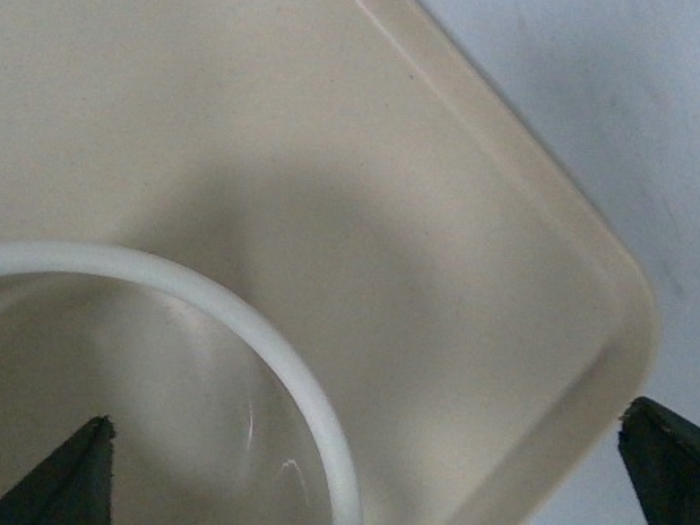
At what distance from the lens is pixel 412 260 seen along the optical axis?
195 millimetres

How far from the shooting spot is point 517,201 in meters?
0.206

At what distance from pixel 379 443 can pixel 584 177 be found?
0.360 feet

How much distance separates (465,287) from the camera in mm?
200

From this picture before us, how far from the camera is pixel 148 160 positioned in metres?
0.173

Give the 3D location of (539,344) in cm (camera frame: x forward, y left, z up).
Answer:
(20.7, -6.0, -2.6)

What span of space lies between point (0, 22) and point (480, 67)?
140 millimetres

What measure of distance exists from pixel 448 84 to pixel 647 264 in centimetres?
9.1

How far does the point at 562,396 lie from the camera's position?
0.682 ft

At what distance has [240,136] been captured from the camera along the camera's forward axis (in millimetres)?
181

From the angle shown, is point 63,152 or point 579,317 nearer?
point 63,152

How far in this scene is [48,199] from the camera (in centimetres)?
16.6

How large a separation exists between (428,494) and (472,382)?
0.037 m

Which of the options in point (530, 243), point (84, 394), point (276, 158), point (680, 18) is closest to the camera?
point (84, 394)

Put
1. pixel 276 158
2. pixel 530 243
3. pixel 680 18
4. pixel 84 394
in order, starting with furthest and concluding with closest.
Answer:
pixel 680 18 > pixel 530 243 > pixel 276 158 > pixel 84 394

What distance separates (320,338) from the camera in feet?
0.609

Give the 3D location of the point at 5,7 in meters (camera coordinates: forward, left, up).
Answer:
(0.165, 0.094, 0.070)

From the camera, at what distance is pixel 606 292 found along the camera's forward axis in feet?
0.697

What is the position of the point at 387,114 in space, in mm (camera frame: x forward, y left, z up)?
(194, -11, 45)

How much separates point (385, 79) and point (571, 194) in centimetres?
6.7

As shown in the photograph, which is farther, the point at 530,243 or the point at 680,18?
the point at 680,18

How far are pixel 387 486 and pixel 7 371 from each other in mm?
113

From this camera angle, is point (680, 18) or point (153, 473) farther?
point (680, 18)
